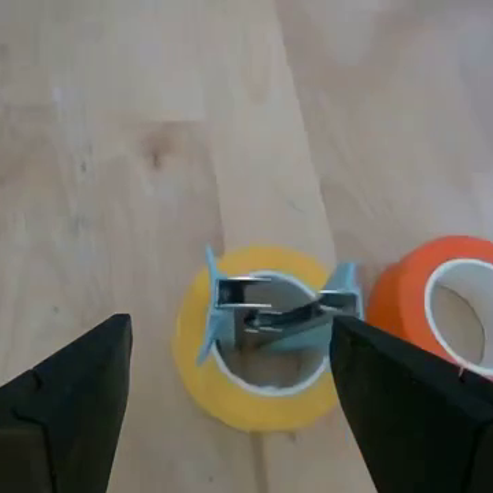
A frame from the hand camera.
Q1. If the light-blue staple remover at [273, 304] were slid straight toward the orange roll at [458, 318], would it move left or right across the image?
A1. right

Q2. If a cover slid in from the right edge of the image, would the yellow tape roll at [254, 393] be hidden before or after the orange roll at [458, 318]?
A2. after

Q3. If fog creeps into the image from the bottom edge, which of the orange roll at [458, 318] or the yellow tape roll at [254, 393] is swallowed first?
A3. the yellow tape roll

